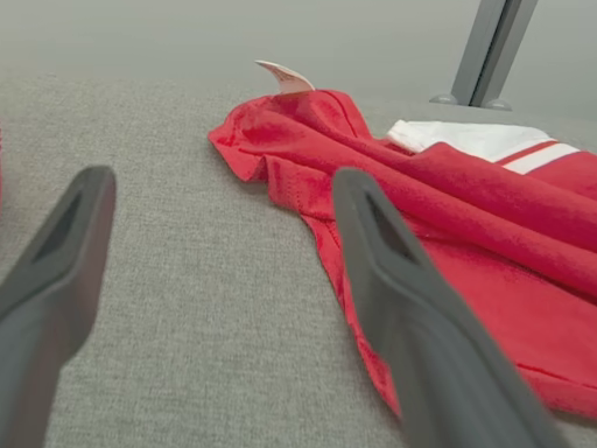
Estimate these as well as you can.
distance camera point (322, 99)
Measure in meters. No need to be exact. 0.33
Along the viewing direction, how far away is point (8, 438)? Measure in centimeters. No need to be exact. 6
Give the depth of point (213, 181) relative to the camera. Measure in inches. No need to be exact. 12
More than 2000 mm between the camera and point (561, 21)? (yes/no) no
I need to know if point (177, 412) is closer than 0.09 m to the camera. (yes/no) no
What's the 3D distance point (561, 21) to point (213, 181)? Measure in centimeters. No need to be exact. 59
